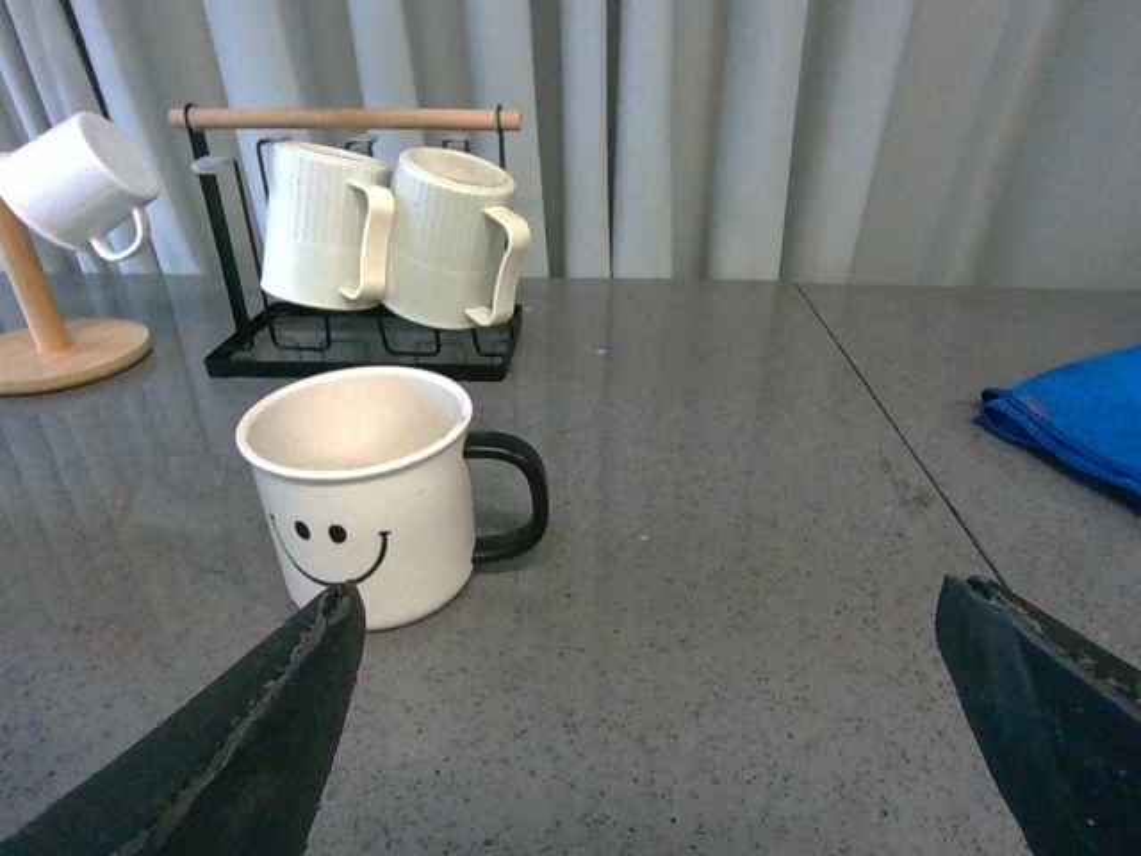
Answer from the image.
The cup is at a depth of 26 cm.
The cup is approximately 11 cm in width.
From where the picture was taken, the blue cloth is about 42 cm away.
